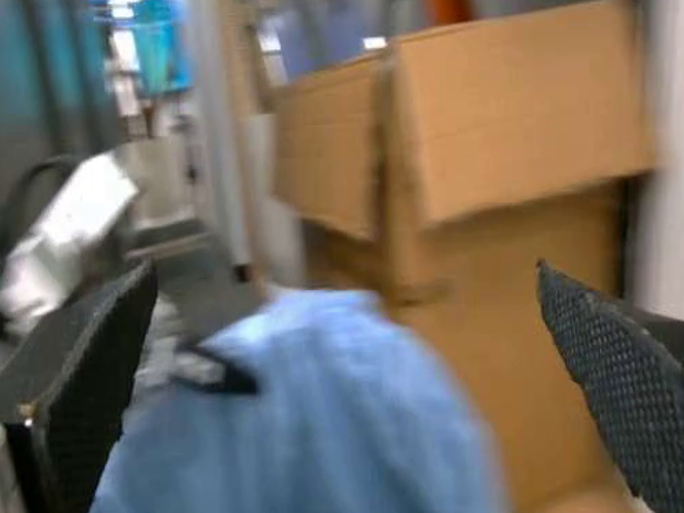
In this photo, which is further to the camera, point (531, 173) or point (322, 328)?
point (531, 173)

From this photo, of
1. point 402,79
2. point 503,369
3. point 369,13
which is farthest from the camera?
point 369,13

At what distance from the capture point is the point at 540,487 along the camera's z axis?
724 mm

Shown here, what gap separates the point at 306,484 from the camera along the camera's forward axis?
0.978 feet

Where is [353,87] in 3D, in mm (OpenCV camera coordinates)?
(12, -171, 609)

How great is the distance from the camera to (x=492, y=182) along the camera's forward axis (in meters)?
0.540

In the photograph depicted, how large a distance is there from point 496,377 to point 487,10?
1.669 feet

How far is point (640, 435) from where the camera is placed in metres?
0.090

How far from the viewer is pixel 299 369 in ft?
0.961

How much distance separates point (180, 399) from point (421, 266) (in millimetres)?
383

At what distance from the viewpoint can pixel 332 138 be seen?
67.3 cm

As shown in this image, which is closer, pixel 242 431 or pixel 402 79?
pixel 242 431

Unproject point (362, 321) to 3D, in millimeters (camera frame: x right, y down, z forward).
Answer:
(12, 30, 279)

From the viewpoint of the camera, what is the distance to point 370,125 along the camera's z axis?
22.34 inches

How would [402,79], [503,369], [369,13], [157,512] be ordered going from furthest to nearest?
[369,13] → [503,369] → [402,79] → [157,512]

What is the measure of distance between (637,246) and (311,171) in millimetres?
480

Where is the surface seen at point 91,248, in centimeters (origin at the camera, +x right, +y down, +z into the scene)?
(-14.6, -0.4, 24.5)

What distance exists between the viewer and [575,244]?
2.199 feet

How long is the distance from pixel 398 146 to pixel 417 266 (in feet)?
0.388

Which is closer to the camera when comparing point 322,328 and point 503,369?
point 322,328

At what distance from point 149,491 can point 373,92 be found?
0.423 m

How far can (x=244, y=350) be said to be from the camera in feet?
0.943

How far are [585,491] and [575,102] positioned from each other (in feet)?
1.534
